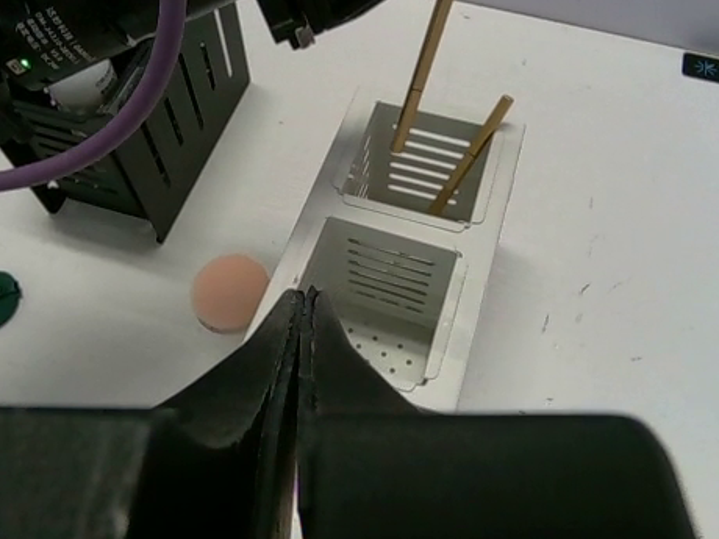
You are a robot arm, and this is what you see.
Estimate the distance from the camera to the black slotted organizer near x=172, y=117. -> About 44.3 cm
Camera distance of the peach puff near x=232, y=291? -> About 45.2 cm
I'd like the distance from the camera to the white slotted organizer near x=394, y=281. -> About 37.4 cm
